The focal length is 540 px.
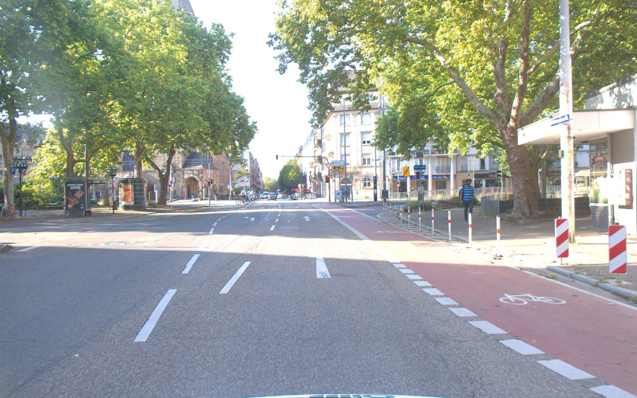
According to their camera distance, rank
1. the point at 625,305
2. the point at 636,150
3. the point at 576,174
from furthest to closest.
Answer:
the point at 636,150 > the point at 576,174 > the point at 625,305

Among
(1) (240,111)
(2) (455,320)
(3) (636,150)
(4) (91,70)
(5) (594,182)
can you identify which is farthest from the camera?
(1) (240,111)

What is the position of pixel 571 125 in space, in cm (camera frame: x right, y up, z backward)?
(721, 196, -1559)

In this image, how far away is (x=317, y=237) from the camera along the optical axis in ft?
56.4

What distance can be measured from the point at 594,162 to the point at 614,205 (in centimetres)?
193

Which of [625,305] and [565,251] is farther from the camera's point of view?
[565,251]

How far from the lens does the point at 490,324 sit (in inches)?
242

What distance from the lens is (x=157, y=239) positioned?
54.9ft

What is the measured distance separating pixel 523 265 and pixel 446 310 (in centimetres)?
482

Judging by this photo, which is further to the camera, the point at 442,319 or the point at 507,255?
the point at 507,255

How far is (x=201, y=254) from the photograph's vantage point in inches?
493

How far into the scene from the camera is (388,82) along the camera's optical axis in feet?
152

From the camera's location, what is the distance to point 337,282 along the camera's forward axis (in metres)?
8.88

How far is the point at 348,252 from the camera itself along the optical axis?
13091mm

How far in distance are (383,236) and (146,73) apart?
29.1m

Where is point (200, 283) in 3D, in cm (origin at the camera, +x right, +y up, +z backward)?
(-200, -136, -869)

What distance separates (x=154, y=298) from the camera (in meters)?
7.55

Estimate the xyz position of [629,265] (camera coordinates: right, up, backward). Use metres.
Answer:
(5.83, -1.27, -10.22)

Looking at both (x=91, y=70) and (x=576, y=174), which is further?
(x=91, y=70)

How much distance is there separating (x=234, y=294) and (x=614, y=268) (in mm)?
6105

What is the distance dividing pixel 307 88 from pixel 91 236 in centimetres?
1367

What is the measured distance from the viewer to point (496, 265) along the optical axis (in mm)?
10823

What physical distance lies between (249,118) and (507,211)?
47235 mm
